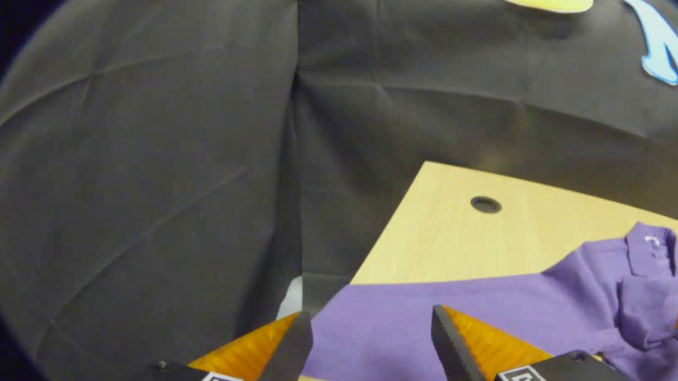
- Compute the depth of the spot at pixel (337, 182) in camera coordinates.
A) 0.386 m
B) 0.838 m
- B) 0.838 m
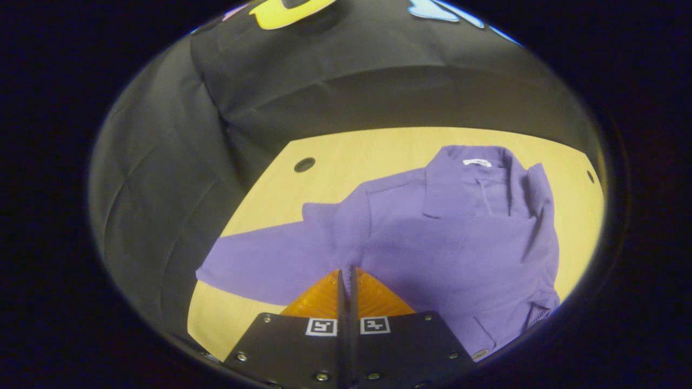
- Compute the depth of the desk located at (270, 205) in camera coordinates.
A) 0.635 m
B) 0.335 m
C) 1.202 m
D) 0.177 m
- B) 0.335 m
